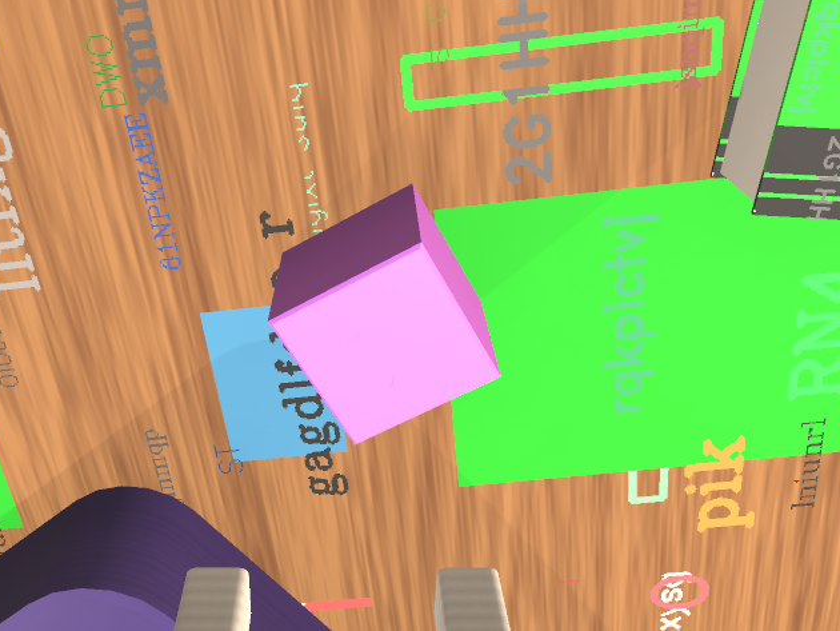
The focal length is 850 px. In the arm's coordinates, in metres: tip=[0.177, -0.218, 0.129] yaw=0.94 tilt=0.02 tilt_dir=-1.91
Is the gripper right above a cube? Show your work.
Cube: at (382, 316)
Where the gripper would land: (350, 349)
Offset right in the picture: about 0.007 m
Offset up in the picture: about 0.009 m
Picture right, in the arm's axes = (cos(yaw), sin(yaw)) = (cos(0.94), sin(0.94)) = (0.590, 0.808)
Picture up, in the arm's axes = (-sin(yaw), cos(yaw)) = (-0.808, 0.590)
Move = offset right * picture right + offset up * picture up = 0.007 * (0.590, 0.808) + 0.009 * (-0.808, 0.590) = (-0.003, 0.011) m
New position = tip + move = (0.177, -0.218) + (-0.003, 0.011) = (0.174, -0.207) m
Distance to move = sqrt((-0.003)^2 + 0.011^2) = 0.011 m
Lined up (within 0.02 m)? 0.011 < 0.02, so yes
